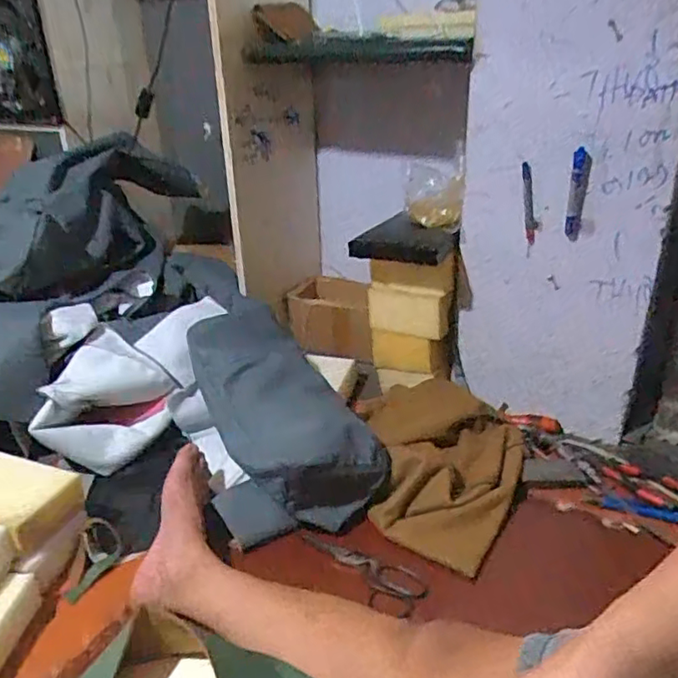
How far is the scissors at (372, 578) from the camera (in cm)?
84.2
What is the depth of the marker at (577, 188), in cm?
97.2
